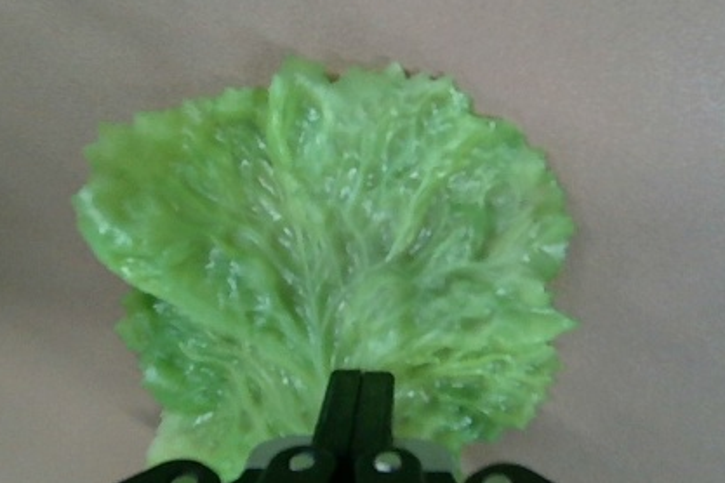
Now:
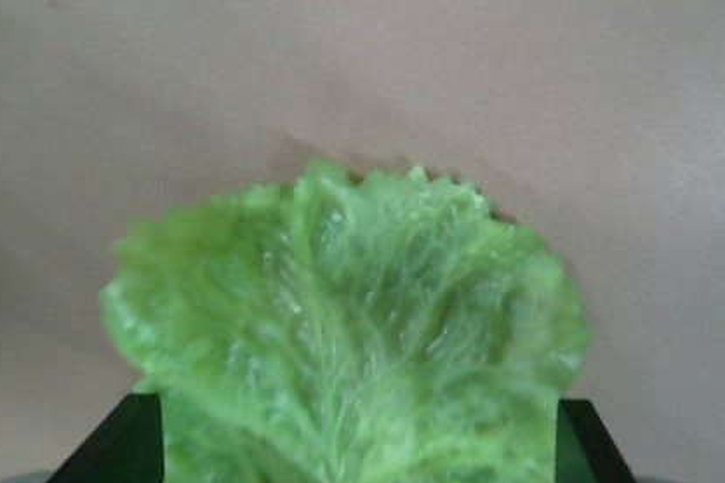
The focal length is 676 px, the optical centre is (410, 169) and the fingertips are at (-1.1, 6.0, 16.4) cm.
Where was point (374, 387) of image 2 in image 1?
[358, 287]
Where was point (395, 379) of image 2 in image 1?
[378, 278]
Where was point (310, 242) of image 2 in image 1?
[287, 142]
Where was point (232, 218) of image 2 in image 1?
[206, 124]
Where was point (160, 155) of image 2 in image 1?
[131, 62]
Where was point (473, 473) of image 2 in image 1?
[463, 384]
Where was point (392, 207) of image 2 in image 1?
[370, 104]
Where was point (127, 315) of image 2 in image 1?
[101, 220]
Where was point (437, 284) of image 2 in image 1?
[418, 182]
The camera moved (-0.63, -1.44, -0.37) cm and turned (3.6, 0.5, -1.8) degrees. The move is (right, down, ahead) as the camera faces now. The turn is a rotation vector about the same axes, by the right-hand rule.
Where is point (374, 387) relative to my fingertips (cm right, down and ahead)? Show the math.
Same point in image 1: (358, 287)
Lens distortion: small
Corrected for the turn = (358, 287) rotated by (-3.6, -0.5, 1.8) degrees = (347, 330)
Disparity in y = 330 - 387 = -57 px
Pixels from centre = 330 - 169 = 161 px
Depth = (focal length * move down - pixels from centre * move ahead) / disparity = (676 * (-1.44) - 161 * (-0.37)) / (-57) = (-973.44 - (-59.57)) / (-57) = -913.87 / (-57) = 16.0 cm
Right of the camera = (x - centre x) * depth / focal length = (374 - 410) * 16.0 / 676 = -0.9 cm
Down from the camera = (y - centre y) * depth / focal length = (387 - 169) * 16.0 / 676 = 5.2 cm
From the fingertips = (right, down, depth) - fingertips = (-0.9, 5.2, 16.0) - (-1.1, 6.0, 16.4) = (0.2, -0.8, -0.4) cm
Between the fingers? yes
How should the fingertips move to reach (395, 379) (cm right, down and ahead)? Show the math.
Same point in image 1: (378, 278)
Lens distortion: small
Corrected for the turn = (378, 278) rotated by (-3.6, -0.5, 1.8) degrees = (368, 321)
Disparity in y = 321 - 379 = -58 px
Pixels from centre = 321 - 169 = 152 px
Depth = (focal length * move down - pixels from centre * move ahead) / disparity = (676 * (-1.44) - 152 * (-0.37)) / (-58) = (-973.44 - (-56.24)) / (-58) = -917.2 / (-58) = 15.8 cm
Right of the camera = (x - centre x) * depth / focal length = (395 - 410) * 15.8 / 676 = -0.4 cm
Down from the camera = (y - centre y) * depth / focal length = (379 - 169) * 15.8 / 676 = 4.9 cm
From the fingertips = (right, down, depth) - fingertips = (-0.4, 4.9, 15.8) - (-1.1, 6.0, 16.4) = (0.7, -1.1, -0.6) cm
Between the fingers? maybe
